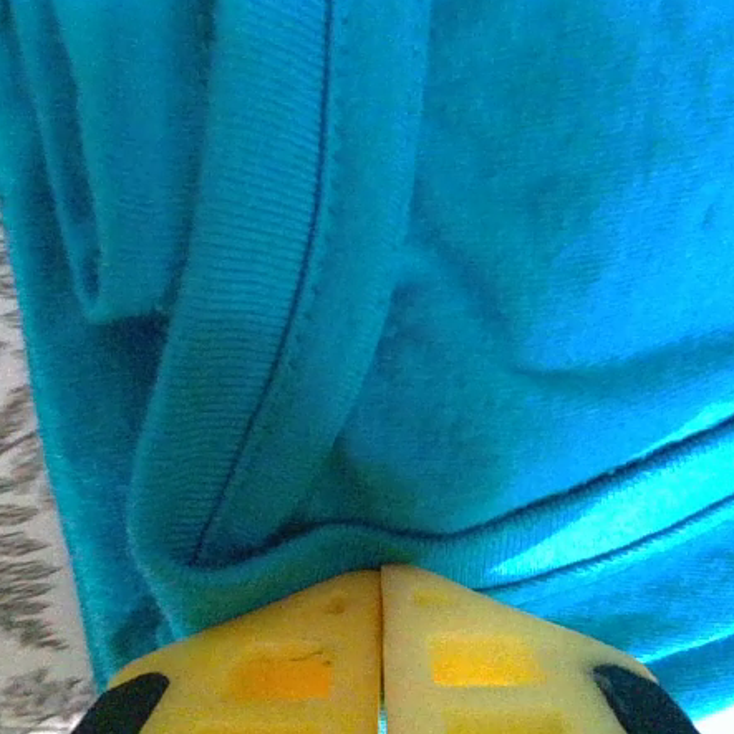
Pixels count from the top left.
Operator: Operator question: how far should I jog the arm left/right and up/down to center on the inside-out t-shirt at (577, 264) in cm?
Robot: 2.6 cm to the right, 4.6 cm up
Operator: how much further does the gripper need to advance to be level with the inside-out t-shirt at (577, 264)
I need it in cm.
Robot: 1.3 cm
